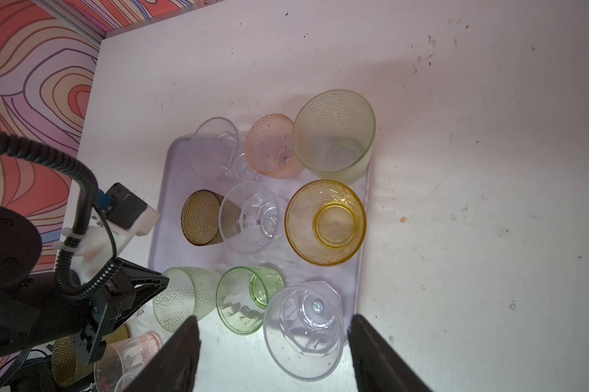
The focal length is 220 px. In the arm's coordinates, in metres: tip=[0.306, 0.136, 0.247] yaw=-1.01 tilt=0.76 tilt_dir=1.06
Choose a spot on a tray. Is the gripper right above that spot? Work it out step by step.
Tray: pixel (173, 252)
Going straight down, the gripper lands at: (339, 271)
Offset right in the image ≈ -0.303 m
Offset up in the image ≈ 0.019 m
Image right, in the arm's axes = (cos(yaw), sin(yaw)) = (cos(-1.01), sin(-1.01)) = (0.532, -0.847)
Image up, in the arm's axes = (-sin(yaw), cos(yaw)) = (0.847, 0.532)
Move = offset right × image right + offset up × image up = -0.303 × (0.532, -0.847) + 0.019 × (0.847, 0.532) = (-0.145, 0.267) m
New position = tip + move = (0.306, 0.136) + (-0.145, 0.267) = (0.161, 0.403) m
Length of the move = √((-0.145)² + 0.267²) = 0.304 m
Lined up (within 0.02 m)? 0.304 ≥ 0.02, so no
